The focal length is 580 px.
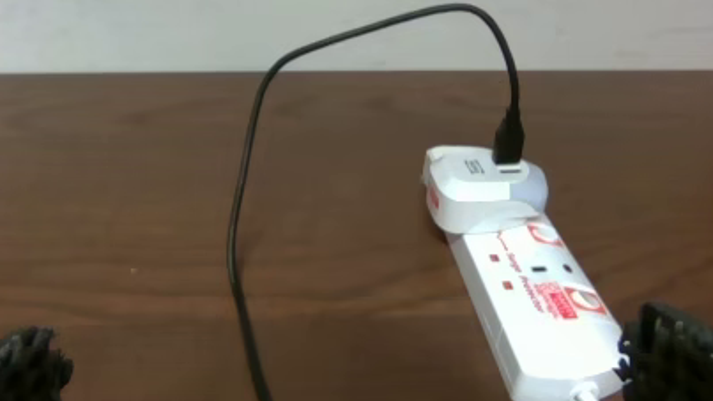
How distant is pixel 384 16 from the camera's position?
1.911ft

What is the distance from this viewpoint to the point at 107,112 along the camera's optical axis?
0.511m

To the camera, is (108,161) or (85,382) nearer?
(85,382)

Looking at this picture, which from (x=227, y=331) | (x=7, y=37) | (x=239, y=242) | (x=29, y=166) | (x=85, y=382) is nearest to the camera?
(x=85, y=382)

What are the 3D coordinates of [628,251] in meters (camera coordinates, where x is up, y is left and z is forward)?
(-0.033, -0.176, 0.385)

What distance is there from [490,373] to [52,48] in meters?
0.519

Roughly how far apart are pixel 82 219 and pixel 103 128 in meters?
0.134

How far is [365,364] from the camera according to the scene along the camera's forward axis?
0.980ft

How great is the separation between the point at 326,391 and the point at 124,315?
12.2 centimetres

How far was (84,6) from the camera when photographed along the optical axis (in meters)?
0.539

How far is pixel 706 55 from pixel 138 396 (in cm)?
67.0

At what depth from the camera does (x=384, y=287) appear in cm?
34.6

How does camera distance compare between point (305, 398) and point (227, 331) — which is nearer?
point (305, 398)

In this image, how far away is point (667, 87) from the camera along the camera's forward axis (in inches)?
24.09

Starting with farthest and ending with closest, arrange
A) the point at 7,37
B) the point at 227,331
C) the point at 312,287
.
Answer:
the point at 7,37
the point at 312,287
the point at 227,331

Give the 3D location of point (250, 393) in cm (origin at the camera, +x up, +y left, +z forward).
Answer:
(-9.3, 5.2, 28.2)

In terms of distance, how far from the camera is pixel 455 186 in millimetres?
340

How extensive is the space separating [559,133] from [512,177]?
196 millimetres

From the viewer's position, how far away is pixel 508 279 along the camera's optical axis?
32.1cm

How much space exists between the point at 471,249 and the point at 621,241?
0.404 ft

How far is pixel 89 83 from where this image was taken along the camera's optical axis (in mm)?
560

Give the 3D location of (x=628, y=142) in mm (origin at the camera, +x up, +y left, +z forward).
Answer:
(51, -236, 508)

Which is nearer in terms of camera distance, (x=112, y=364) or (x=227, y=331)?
(x=112, y=364)
